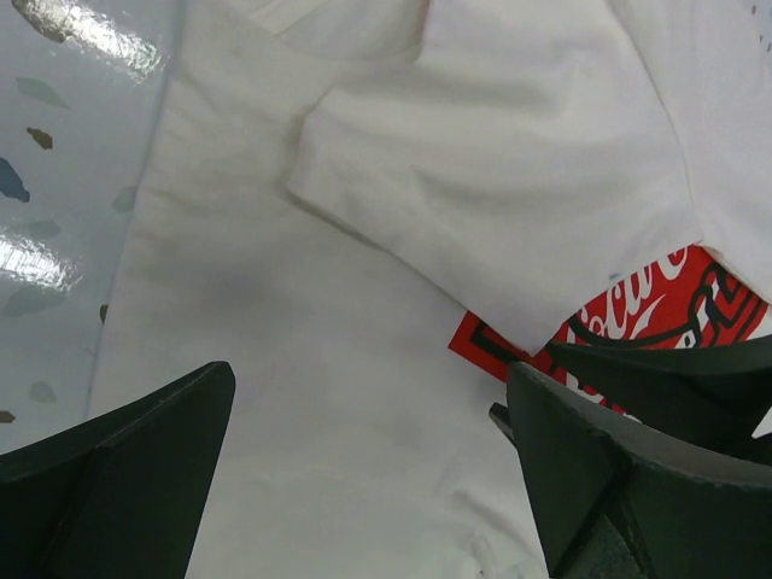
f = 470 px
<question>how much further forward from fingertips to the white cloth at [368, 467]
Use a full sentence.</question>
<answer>Projected onto the approach axis, the distance from the fingertips to the white cloth at [368, 467] comes to 0.6 inches.</answer>
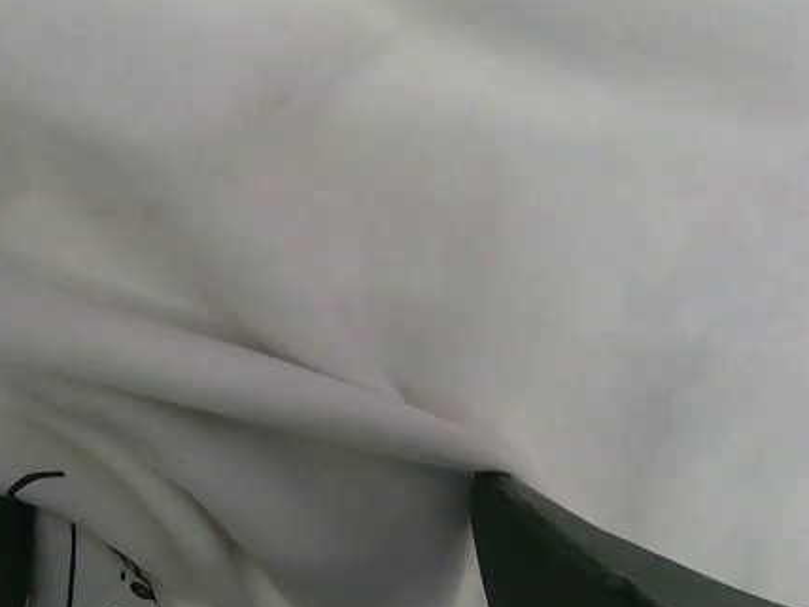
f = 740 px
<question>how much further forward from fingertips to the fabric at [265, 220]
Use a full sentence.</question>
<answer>Projected onto the approach axis, the distance from the fingertips to the fabric at [265, 220] comes to 1.1 inches.</answer>
